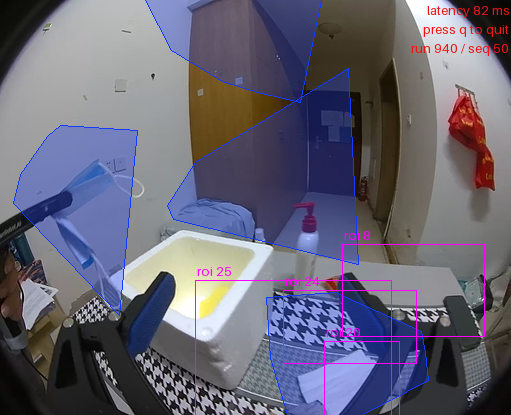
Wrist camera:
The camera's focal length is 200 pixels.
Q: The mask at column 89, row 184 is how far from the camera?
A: 16.6cm
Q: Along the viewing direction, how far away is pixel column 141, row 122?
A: 104.3cm
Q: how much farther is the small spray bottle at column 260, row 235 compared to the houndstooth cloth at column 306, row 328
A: 10.2cm
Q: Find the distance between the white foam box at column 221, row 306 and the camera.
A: 17.6cm
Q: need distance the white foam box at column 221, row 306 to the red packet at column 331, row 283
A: 29.6cm
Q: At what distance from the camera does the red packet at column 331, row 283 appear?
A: 38.8cm
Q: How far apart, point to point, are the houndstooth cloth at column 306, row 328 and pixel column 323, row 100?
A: 383.0cm
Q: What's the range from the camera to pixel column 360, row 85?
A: 262.2cm
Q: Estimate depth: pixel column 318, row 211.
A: 287.3cm
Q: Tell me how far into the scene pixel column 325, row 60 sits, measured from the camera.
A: 249.2cm
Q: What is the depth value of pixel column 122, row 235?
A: 105.7cm
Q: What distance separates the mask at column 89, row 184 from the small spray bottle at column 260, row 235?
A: 32.7cm
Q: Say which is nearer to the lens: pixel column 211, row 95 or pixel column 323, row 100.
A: Pixel column 211, row 95
